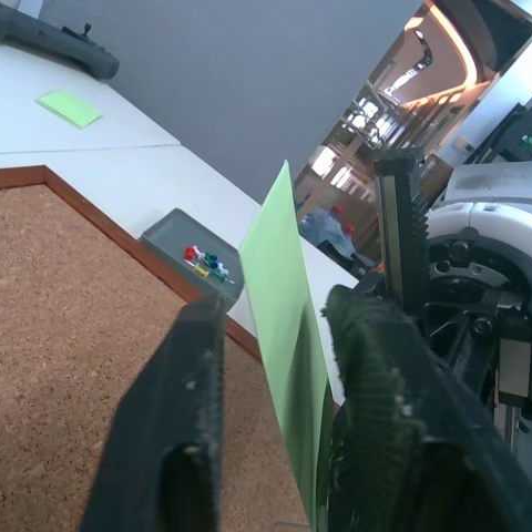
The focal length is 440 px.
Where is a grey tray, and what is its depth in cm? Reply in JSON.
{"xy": [175, 232], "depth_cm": 38.8}
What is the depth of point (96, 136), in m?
0.467
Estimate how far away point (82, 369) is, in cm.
19.3
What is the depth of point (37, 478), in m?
0.146
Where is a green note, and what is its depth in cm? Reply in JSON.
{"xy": [60, 102], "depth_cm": 47.5}
